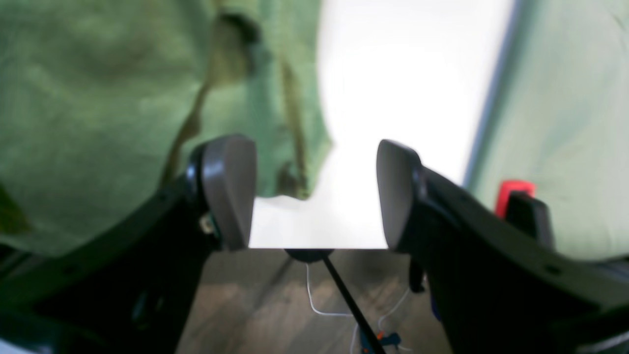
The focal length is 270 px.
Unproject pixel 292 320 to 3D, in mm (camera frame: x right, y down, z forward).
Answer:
(-86, 537, 1011)

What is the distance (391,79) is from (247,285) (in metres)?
0.931

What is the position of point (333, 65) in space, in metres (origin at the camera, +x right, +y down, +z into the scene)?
(0.010, -0.063, 0.152)

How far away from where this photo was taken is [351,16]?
0.147m

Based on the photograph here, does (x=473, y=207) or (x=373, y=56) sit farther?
(x=373, y=56)

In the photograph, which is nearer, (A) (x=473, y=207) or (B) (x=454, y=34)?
(A) (x=473, y=207)

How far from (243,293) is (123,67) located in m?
0.942

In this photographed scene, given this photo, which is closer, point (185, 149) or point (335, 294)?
point (185, 149)

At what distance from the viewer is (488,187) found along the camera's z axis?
20.1 centimetres

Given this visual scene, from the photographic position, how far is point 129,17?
12.7 centimetres

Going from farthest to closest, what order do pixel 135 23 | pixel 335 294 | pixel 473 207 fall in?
pixel 335 294
pixel 135 23
pixel 473 207

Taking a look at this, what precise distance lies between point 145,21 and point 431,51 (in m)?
0.156

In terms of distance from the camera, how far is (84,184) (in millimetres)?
141

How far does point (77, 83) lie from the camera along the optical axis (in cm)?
12.7

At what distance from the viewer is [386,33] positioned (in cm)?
15.4

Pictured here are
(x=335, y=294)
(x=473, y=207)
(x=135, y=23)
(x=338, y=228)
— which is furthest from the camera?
(x=335, y=294)

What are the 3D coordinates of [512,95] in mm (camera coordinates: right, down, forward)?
(134, -56, 181)

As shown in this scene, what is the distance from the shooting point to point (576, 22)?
180 mm

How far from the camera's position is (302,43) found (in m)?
0.146

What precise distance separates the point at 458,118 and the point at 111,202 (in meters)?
0.217

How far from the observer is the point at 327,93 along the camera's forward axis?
0.509 feet

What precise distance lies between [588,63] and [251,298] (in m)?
1.007

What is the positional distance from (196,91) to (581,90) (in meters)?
0.265
